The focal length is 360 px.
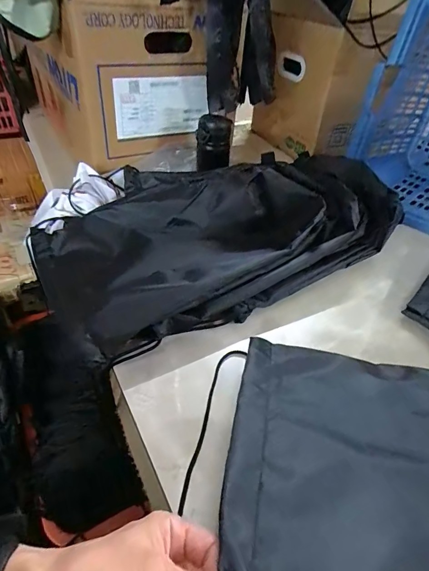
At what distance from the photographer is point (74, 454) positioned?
69.2 cm

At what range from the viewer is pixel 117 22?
0.558 metres

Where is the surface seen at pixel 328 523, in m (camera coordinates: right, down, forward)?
(0.078, 0.163, 0.244)

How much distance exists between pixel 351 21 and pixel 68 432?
3.204ft

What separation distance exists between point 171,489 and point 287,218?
0.425 meters

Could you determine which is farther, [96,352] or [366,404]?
[96,352]

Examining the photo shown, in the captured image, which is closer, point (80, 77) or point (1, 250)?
point (80, 77)

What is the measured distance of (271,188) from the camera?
1.969 feet

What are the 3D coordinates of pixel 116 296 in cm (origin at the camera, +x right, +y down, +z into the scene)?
(-12.2, 1.3, 44.6)

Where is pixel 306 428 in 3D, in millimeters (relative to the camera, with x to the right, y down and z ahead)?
(77, 119, 296)

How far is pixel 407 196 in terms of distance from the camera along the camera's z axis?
782 millimetres

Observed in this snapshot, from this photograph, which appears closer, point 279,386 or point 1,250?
point 279,386

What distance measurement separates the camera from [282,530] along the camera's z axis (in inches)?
9.38

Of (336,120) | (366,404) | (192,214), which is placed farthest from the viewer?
(336,120)

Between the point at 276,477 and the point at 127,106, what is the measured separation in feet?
2.020

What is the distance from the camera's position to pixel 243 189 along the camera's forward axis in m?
0.611

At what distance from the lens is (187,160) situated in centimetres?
73.1

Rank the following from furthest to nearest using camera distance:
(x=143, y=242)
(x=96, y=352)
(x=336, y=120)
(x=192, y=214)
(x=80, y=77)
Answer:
(x=336, y=120)
(x=80, y=77)
(x=192, y=214)
(x=143, y=242)
(x=96, y=352)

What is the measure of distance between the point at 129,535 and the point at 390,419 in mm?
226

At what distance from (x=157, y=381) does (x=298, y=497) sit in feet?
0.657

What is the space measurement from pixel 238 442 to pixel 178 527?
0.236 feet

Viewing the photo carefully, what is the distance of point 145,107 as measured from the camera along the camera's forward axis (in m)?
0.637

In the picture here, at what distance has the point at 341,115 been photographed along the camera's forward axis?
820mm
